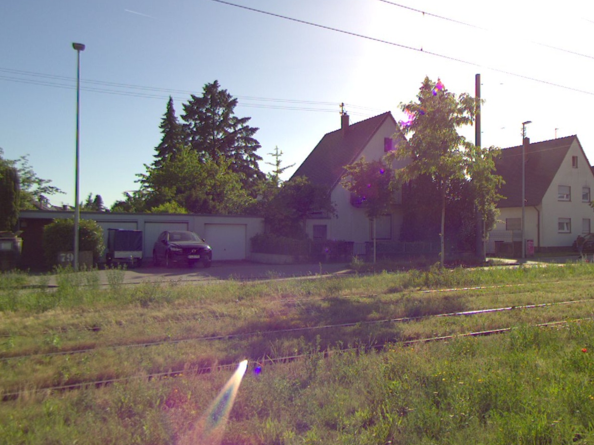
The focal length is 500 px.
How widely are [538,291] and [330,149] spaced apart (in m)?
26.3

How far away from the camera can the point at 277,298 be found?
32.1 feet

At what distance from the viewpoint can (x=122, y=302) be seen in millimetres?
9673

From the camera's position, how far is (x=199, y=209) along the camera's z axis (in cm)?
2809

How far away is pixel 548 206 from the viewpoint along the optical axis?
4043cm

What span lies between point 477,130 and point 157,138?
31464 millimetres

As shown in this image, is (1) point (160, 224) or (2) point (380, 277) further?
(1) point (160, 224)

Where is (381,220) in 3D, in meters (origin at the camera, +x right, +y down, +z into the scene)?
(5.69, -0.15, 33.00)

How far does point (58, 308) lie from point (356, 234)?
24983mm

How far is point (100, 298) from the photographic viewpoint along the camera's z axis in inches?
392

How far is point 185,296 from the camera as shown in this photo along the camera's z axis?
33.5 ft

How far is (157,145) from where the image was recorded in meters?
48.6

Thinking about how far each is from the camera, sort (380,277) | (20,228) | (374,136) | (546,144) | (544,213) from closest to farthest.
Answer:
(380,277) → (20,228) → (374,136) → (544,213) → (546,144)

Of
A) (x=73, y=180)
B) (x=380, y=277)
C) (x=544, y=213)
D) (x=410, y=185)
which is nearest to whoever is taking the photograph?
(x=380, y=277)

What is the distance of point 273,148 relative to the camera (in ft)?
181

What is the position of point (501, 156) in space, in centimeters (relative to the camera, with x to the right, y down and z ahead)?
(2006, -629, 4727)

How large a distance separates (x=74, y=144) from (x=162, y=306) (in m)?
14.4

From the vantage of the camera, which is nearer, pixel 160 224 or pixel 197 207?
pixel 160 224

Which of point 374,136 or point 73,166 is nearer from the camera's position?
point 73,166

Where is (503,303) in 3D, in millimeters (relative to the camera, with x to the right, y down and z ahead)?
(3711, 1405, 8652)

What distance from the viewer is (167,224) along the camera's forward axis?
2751 cm

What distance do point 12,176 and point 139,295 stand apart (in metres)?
17.0

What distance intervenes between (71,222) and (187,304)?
1393 centimetres
